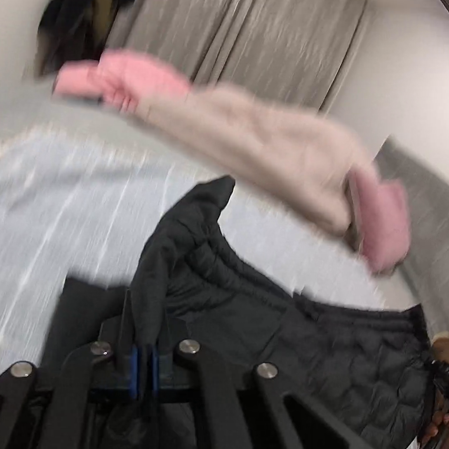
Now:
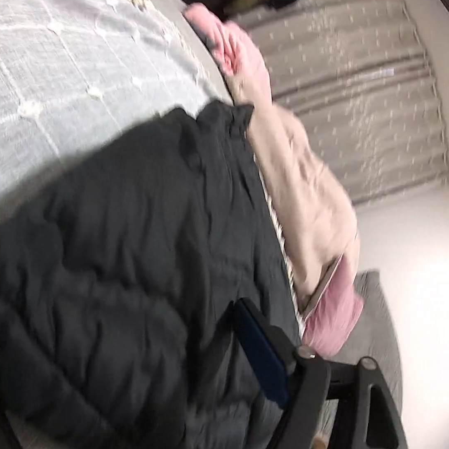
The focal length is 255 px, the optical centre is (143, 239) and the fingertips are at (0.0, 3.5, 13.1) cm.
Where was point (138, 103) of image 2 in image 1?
[37, 304]
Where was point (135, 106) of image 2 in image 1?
[36, 312]
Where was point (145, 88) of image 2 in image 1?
[34, 276]
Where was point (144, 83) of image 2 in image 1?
[31, 271]
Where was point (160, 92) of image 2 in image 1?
[53, 254]
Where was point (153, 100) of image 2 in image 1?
[50, 277]
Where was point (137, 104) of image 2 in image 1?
[36, 308]
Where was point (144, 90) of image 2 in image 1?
[35, 280]
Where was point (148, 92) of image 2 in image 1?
[40, 275]
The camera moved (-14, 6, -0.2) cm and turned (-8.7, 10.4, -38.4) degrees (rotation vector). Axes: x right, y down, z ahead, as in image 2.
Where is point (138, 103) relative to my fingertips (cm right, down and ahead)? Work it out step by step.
Same point in image 1: (37, 304)
Lens distortion: too large to triangulate
Depth ≈ 18.8 cm
Right of the camera ≈ -0.4 cm
Down from the camera ≈ -11.2 cm
Offset = (right, down, depth) - fingertips = (-0.4, -11.2, 18.8) - (0.0, 3.5, 13.1) = (-0.4, -14.7, 5.7) cm
Between the fingers? no
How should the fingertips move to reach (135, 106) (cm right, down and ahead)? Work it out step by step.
Same point in image 1: (36, 312)
Lens distortion: too large to triangulate
Depth ≈ 18.3 cm
Right of the camera ≈ -0.6 cm
Down from the camera ≈ -10.6 cm
Offset = (right, down, depth) - fingertips = (-0.6, -10.6, 18.3) - (0.0, 3.5, 13.1) = (-0.6, -14.1, 5.2) cm
Between the fingers? no
